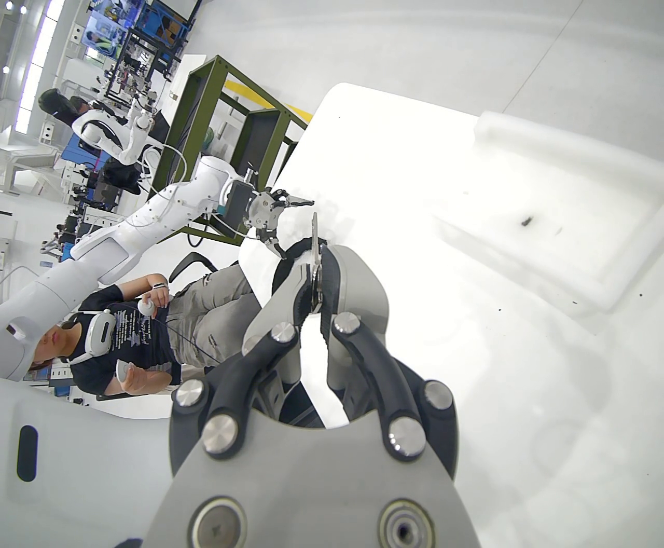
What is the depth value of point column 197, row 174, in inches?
20.3 inches.
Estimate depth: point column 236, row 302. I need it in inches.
36.5 inches.
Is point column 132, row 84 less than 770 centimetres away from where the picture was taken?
Yep.
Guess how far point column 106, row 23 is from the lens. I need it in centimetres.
311.6 centimetres.
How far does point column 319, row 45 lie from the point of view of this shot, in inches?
66.9 inches.
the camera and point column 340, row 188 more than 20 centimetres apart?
Yep.
